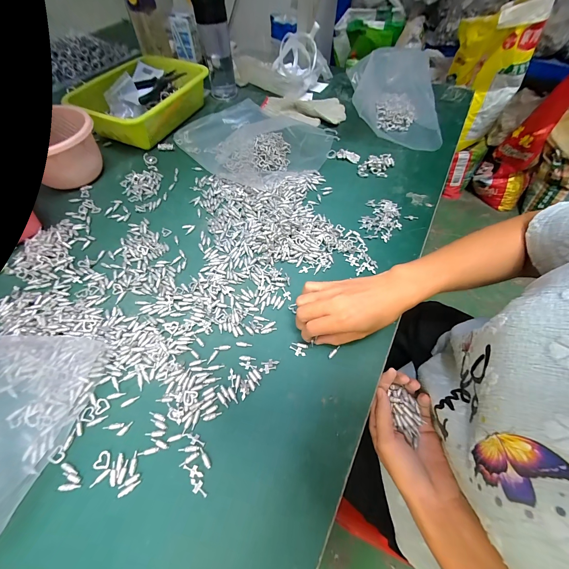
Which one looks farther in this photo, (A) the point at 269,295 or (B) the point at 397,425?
(A) the point at 269,295

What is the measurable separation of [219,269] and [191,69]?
0.572 m

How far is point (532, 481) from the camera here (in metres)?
0.146

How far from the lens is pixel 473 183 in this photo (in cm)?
148.8

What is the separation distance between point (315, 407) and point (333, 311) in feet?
0.351

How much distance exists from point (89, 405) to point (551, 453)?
394 mm

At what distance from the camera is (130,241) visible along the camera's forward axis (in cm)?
40.2

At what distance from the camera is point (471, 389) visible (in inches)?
9.10

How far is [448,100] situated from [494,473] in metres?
0.778

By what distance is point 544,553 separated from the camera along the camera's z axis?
0.434 feet

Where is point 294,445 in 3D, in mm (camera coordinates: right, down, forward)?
(10, 163, 256)

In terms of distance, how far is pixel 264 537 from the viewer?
0.737ft

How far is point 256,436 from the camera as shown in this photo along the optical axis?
26.2 centimetres

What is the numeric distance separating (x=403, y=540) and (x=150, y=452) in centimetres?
30.8

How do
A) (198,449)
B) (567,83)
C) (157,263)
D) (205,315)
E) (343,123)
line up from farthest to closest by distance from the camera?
(567,83) > (343,123) > (157,263) > (205,315) > (198,449)

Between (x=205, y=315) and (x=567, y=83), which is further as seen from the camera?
(x=567, y=83)

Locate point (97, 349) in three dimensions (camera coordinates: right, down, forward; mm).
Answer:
(-226, 78, 306)

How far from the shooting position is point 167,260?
0.383m

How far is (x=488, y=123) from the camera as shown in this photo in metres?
1.287

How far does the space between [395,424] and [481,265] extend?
20.7cm

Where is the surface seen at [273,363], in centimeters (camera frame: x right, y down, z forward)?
(-1.4, 9.3, 29.9)

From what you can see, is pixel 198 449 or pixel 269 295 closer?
pixel 198 449

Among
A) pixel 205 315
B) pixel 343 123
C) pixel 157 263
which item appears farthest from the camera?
pixel 343 123
